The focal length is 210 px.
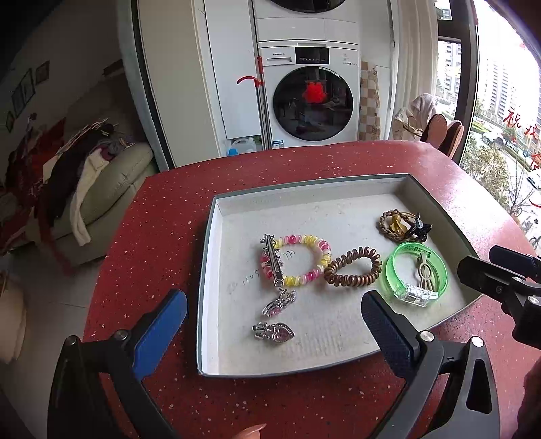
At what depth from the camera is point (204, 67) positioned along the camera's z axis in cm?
68.4

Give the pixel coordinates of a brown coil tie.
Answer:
(348, 282)

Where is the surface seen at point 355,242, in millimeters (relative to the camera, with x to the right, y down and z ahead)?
(94, 13, 223)

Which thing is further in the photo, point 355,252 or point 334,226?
point 334,226

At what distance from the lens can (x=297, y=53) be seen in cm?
82.5

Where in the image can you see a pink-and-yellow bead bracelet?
(304, 240)

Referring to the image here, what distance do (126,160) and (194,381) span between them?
0.926 m

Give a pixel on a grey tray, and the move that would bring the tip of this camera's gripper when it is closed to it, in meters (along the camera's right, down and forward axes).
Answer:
[210,236], offset (-0.067, -0.028, 0.086)

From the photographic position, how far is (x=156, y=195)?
35.4 centimetres

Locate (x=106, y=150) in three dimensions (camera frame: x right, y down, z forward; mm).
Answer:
(-819, -396, 727)

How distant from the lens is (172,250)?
0.813ft

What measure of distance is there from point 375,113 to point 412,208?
1259mm

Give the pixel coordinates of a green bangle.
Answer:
(392,274)

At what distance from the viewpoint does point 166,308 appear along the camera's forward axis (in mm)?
86

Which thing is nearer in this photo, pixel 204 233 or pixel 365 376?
pixel 365 376

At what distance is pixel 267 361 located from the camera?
0.147m

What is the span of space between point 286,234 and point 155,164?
3.531 feet

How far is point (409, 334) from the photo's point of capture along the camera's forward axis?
0.064 meters

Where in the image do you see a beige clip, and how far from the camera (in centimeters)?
(426, 274), 17.8 centimeters

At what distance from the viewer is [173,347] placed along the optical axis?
0.160 meters

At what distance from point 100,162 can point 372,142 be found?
1096 mm

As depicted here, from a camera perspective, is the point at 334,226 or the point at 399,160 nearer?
the point at 334,226

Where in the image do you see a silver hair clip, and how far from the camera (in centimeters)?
[272, 260], 20.0 centimeters
